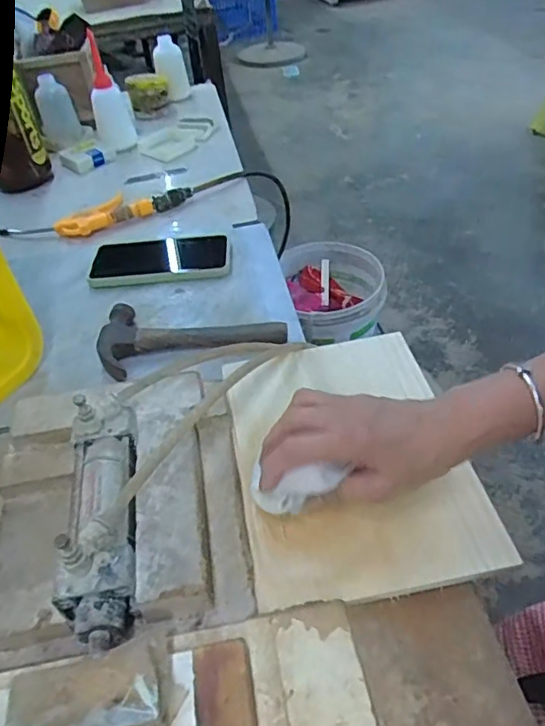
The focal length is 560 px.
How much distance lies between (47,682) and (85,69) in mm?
994

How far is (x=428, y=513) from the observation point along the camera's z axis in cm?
39.0

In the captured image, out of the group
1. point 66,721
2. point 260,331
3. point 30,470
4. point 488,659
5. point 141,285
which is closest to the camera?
point 66,721

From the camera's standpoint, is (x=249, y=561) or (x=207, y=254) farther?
(x=207, y=254)

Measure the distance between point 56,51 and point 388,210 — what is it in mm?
1319

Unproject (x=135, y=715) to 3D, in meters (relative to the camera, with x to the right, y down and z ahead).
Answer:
(-0.069, 0.178, 0.284)

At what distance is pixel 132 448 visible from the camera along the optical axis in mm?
409

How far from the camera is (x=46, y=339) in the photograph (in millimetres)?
615

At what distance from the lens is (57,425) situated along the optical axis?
0.435 meters

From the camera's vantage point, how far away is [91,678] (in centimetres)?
30.0

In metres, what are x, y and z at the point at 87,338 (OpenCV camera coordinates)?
(-0.200, -0.027, 0.608)

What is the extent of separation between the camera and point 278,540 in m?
0.389

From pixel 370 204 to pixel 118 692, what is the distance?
6.421ft

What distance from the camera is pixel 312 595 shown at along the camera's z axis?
1.186 feet

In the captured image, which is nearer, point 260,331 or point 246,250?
point 260,331

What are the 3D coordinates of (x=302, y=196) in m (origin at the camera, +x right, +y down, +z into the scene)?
(0.113, -0.623, 2.104)

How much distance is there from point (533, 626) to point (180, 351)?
382 millimetres

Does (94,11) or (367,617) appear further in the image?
(94,11)

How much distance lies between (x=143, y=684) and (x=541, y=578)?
0.990 m

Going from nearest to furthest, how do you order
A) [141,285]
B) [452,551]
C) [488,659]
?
[488,659], [452,551], [141,285]

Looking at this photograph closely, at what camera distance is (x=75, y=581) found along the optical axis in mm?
329

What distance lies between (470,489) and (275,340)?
24.1 centimetres

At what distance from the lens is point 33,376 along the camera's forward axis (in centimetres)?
57.1
